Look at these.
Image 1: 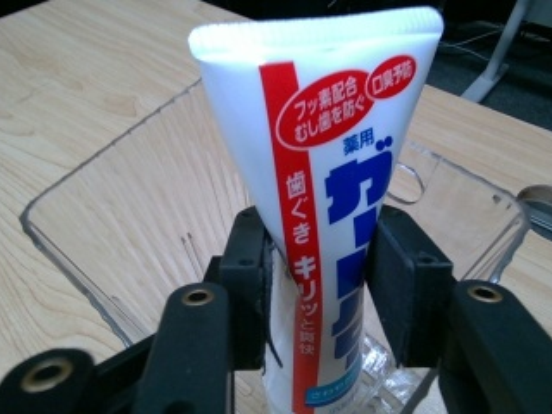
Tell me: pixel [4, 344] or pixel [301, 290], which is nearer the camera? Going with pixel [301, 290].
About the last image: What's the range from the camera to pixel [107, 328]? 194 millimetres.
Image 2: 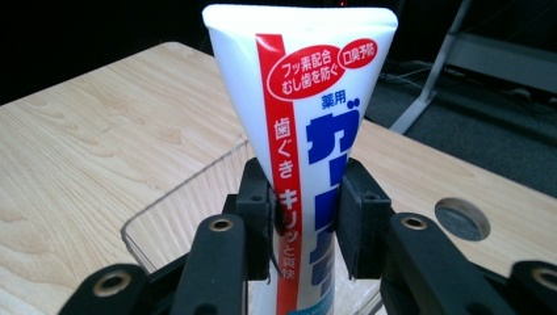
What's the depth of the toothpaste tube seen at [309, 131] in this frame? Around 74 millimetres.
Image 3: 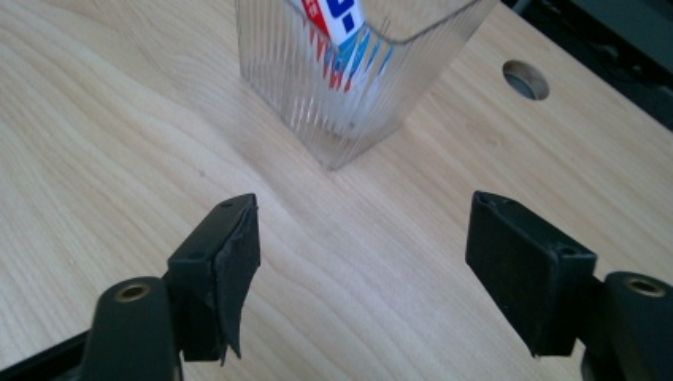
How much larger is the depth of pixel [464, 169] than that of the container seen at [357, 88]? Just about 97 millimetres.
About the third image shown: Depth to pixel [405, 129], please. Around 253 millimetres.
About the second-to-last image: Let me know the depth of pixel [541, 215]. Depth: 280 millimetres.
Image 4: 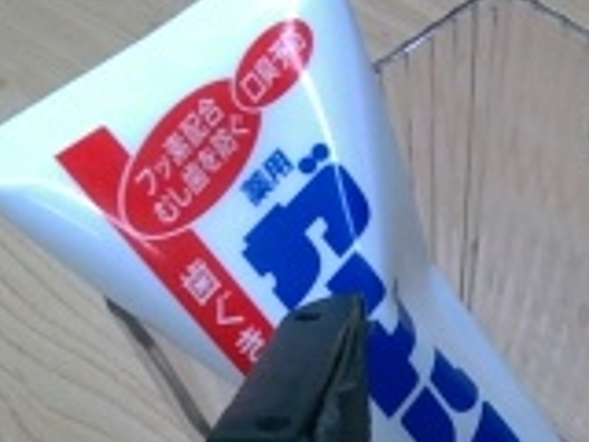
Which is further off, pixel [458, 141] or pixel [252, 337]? That would be pixel [458, 141].
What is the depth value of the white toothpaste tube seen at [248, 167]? Its depth is about 93 millimetres.
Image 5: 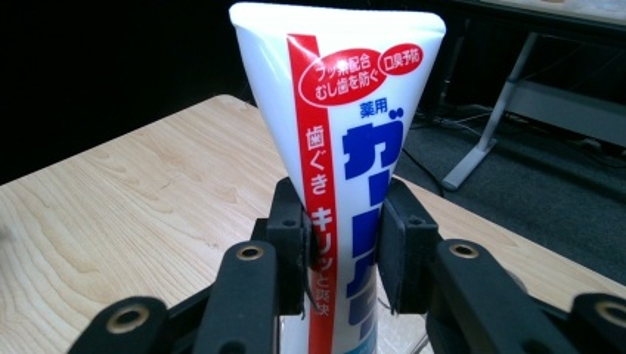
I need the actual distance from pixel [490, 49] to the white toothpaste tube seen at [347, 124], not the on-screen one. About 1923 millimetres apart.
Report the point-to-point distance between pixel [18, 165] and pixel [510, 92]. 1708 millimetres or so.
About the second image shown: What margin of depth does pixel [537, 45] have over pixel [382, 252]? Roughly 1156 millimetres farther from the camera.
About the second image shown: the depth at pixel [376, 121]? That's 1444 millimetres.
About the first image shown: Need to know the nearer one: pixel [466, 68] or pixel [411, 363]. Going with pixel [411, 363].
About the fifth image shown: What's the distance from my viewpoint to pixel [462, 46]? Around 1708 millimetres.
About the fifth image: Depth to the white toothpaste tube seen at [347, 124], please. Estimated at 72 millimetres.
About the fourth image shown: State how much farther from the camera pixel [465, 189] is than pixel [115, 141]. My estimate is 85 millimetres.
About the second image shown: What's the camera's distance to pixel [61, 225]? I'd say 260 millimetres.
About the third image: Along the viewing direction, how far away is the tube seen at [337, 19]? Its depth is about 174 millimetres.
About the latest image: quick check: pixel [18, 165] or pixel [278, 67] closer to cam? It looks like pixel [278, 67] is nearer.
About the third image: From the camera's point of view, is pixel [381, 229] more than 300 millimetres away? no
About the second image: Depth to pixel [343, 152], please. 80 millimetres, roughly.
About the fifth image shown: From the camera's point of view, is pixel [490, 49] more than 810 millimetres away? yes
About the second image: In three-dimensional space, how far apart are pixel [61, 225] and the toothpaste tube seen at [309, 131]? Estimated: 287 millimetres.
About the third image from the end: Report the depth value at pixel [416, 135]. The camera is 253 millimetres from pixel [416, 135].
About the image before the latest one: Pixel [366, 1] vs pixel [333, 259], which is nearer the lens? Pixel [333, 259] is closer.
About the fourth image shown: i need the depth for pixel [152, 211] Somewhere near 91 millimetres.
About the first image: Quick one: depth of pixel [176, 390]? It's roughly 50 millimetres from the lens.
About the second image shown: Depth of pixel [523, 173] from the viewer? Looks like 1210 millimetres.
